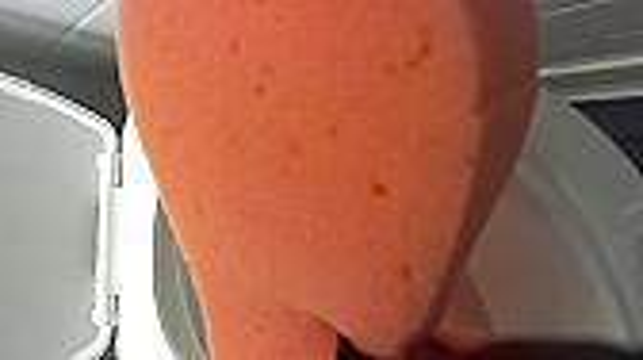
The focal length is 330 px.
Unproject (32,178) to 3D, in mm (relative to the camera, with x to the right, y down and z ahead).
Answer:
(-325, -6, 385)

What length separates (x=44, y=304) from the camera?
1.276 feet

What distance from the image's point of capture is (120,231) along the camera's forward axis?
1.367 ft

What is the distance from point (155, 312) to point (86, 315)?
4.43 inches

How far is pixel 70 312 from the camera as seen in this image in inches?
15.86

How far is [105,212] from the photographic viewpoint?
0.415 metres

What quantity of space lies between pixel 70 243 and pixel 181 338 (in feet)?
0.606

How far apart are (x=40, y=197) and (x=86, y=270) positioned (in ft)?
0.333

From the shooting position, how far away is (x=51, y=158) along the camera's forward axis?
0.395 m

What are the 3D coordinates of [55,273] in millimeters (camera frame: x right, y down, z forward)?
(-306, 108, 396)

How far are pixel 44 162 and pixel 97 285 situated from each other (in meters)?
0.160

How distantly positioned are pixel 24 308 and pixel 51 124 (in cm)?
21.4

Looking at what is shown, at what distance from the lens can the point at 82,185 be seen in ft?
1.344

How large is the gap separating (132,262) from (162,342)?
104 millimetres

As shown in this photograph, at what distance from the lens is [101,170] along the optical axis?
16.38 inches

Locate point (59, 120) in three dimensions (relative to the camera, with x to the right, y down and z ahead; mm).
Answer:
(-302, -75, 396)

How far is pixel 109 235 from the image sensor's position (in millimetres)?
414

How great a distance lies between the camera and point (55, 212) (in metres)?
0.397
